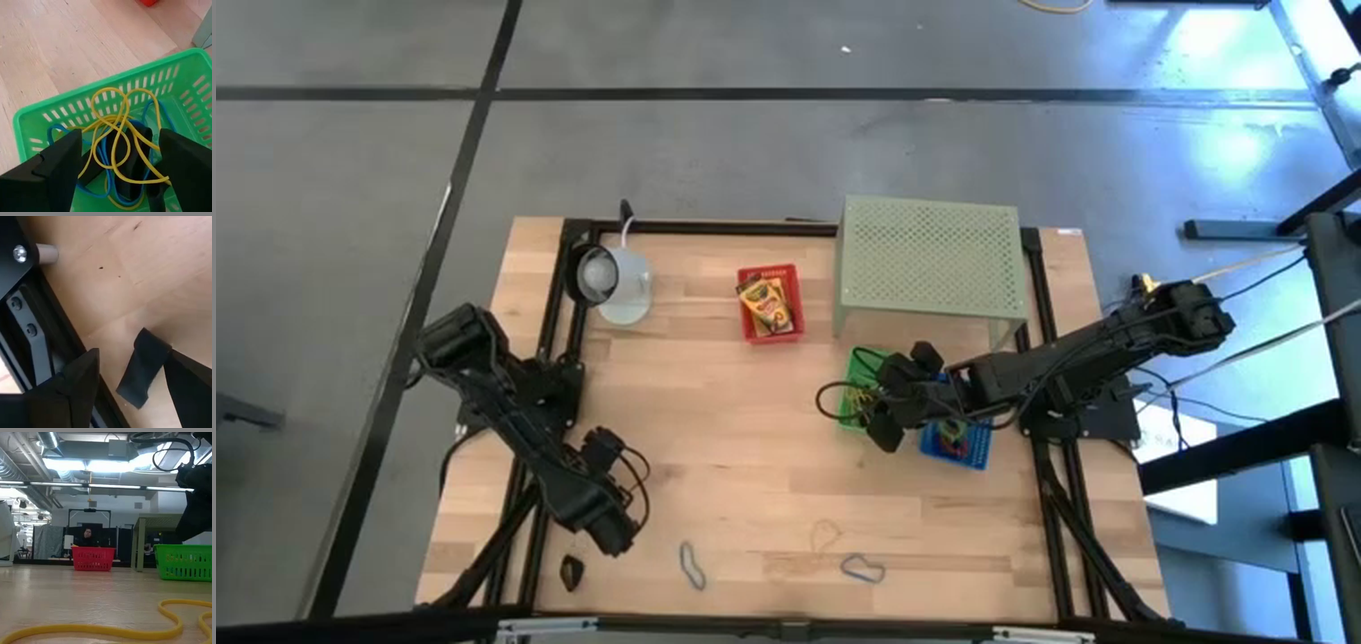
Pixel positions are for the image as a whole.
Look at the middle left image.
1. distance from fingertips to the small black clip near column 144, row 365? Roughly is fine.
My estimate: 1 centimetre.
